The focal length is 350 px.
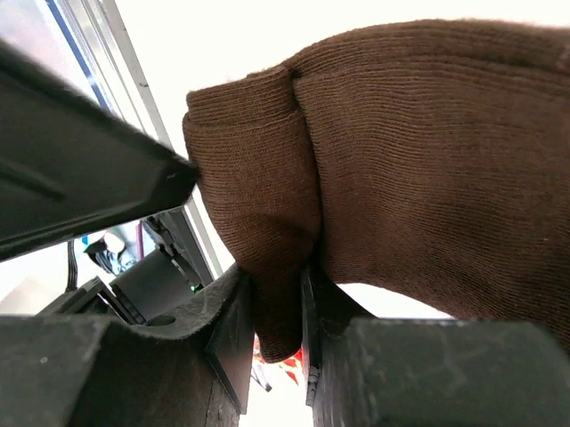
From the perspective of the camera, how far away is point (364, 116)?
0.289ft

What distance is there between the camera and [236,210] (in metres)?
0.10

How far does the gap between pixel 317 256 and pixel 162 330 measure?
0.07 meters

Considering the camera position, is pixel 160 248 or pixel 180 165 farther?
pixel 160 248

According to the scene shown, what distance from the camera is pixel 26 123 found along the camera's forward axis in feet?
0.25

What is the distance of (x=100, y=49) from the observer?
0.20 m

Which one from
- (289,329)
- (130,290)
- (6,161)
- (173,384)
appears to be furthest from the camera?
(130,290)

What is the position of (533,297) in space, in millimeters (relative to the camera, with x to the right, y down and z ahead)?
(58, 21, 83)

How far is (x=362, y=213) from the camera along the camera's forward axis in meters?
0.11

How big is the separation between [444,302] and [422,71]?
6.9 centimetres

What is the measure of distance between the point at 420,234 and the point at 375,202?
0.02 m

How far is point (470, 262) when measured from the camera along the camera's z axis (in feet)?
0.30

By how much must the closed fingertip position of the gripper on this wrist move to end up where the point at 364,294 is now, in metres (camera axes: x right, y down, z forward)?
(0.036, 0.017, 0.001)

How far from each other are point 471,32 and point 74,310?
0.31m

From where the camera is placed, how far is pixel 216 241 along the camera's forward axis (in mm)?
268

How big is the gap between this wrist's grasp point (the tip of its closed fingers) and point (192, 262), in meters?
0.19

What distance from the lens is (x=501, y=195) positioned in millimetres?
76

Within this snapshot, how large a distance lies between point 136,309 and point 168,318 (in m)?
0.26

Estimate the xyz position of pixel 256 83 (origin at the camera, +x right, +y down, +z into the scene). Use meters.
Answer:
(-0.009, -0.033, 0.090)

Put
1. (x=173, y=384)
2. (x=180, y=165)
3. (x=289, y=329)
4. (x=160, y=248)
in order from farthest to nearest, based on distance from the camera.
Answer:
(x=160, y=248), (x=289, y=329), (x=180, y=165), (x=173, y=384)

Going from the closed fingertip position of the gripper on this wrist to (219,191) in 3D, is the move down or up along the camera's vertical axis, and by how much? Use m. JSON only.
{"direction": "up", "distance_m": 0.024}

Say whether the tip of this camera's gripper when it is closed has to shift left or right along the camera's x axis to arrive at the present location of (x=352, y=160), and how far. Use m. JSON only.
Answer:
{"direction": "right", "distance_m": 0.022}

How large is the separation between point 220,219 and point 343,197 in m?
0.04

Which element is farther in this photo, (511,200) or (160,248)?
(160,248)

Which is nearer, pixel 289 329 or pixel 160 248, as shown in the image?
pixel 289 329

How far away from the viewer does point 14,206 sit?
76 millimetres

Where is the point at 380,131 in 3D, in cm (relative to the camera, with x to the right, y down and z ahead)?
(2.2, -2.0, 8.8)
